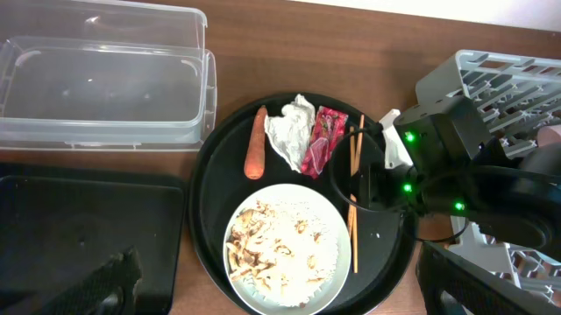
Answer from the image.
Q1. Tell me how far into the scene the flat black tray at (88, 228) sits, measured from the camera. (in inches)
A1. 15.4 in

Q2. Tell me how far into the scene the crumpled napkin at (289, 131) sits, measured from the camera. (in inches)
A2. 18.6 in

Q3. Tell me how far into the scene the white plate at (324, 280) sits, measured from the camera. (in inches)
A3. 16.4 in

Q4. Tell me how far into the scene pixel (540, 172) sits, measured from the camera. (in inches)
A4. 8.8 in

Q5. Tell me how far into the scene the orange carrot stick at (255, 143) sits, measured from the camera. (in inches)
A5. 17.6 in

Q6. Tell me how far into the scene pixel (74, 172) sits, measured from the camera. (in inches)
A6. 16.1 in

